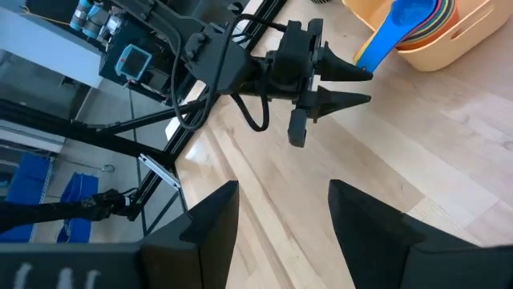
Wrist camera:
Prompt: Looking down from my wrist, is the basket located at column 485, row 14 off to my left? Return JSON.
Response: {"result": false}

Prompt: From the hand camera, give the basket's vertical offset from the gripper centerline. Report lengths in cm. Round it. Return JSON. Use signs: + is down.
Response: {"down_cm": -9}

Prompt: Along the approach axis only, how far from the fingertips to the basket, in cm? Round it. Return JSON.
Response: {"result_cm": 23}

